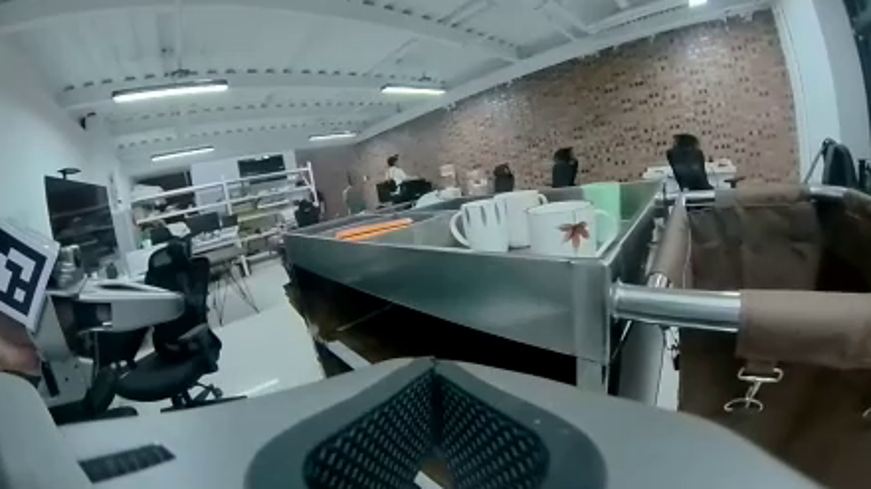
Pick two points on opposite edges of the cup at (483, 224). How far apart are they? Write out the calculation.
True size ≈ 10.6 cm
Edge pixels: (450, 224), (507, 224)
Size in pixels = 507 - 450 = 57 px
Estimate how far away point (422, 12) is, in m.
2.907
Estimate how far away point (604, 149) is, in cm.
373.1
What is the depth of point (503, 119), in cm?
473.4
